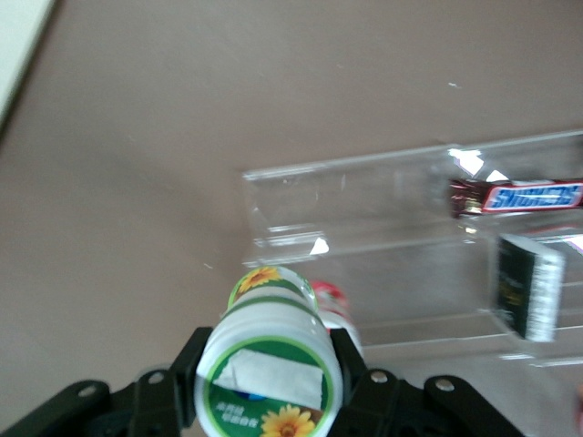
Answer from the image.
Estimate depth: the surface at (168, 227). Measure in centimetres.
42.2 centimetres.
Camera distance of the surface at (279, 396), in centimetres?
11.9 centimetres.
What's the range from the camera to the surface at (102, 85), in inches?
15.6 inches.
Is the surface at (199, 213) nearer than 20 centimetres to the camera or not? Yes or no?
No.
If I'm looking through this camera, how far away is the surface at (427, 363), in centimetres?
43.2 centimetres.
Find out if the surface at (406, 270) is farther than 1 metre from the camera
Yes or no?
No.
